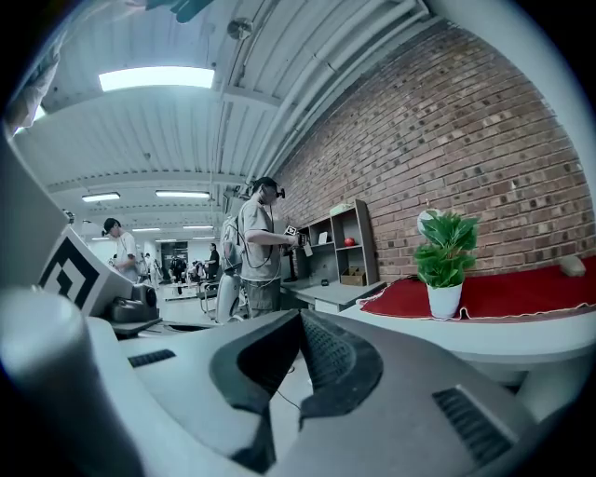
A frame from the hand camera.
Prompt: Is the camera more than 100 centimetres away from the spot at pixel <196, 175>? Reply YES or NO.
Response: YES.

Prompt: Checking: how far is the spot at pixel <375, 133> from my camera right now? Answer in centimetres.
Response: ~85.2 centimetres.

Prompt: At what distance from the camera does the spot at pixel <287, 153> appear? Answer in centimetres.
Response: ~197.1 centimetres.

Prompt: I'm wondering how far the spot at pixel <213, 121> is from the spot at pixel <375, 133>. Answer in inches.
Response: ~82.8 inches.

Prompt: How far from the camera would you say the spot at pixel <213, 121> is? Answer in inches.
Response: ~58.0 inches.

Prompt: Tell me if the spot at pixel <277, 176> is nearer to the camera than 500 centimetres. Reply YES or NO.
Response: YES.

